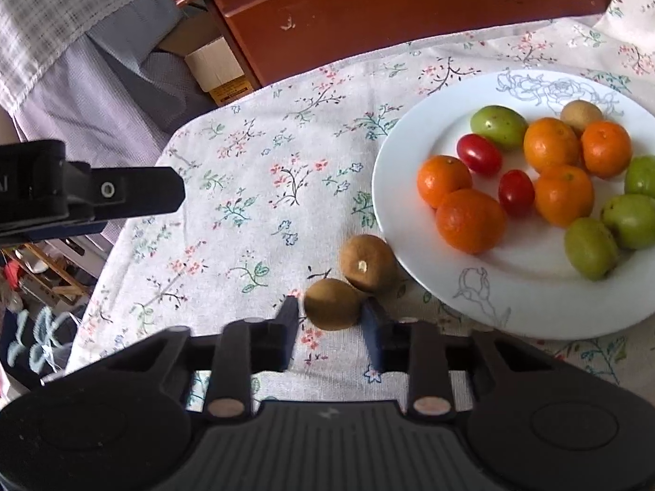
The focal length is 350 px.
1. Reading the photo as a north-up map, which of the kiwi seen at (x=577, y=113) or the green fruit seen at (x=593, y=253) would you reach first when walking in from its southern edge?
The green fruit
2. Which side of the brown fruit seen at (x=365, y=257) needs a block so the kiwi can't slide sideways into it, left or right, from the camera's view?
Right
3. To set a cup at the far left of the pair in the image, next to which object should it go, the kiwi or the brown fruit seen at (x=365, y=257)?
The brown fruit
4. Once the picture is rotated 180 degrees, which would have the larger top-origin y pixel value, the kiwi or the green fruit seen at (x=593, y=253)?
The kiwi
